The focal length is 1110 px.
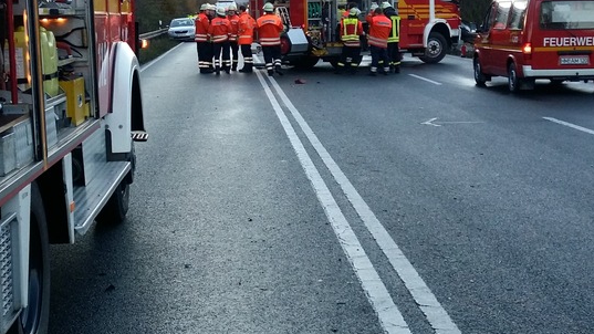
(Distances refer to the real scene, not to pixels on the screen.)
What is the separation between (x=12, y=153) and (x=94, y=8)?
8.91ft

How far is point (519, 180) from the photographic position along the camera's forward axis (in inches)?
418

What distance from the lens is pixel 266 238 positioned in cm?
826

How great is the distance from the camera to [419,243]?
7.95 m

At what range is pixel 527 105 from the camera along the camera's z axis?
718 inches

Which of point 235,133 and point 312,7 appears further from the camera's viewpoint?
point 312,7

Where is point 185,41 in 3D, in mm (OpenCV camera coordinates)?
(-6164, -6922, 61066)

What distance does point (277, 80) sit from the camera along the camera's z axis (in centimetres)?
2688

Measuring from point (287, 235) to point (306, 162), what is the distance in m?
3.87

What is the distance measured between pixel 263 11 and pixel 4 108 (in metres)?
25.6

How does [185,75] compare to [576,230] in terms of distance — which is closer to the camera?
[576,230]

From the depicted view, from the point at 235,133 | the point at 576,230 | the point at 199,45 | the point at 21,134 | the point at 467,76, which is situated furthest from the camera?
the point at 199,45

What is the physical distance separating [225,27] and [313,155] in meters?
18.3

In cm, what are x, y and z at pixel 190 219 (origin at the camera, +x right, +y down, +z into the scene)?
(-87, 43, 912)

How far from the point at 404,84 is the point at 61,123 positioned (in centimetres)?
1815

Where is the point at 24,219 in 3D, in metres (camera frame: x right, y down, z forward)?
(-1.20, 0.23, 4.89)

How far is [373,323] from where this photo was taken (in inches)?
237

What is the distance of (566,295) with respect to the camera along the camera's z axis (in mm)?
6506

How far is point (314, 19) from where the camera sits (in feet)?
100

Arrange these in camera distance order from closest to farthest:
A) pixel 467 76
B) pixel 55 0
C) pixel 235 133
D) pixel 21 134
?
1. pixel 21 134
2. pixel 55 0
3. pixel 235 133
4. pixel 467 76

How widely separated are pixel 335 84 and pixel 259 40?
5.99m

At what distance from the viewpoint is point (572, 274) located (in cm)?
699

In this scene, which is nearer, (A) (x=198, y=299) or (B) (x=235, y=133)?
(A) (x=198, y=299)
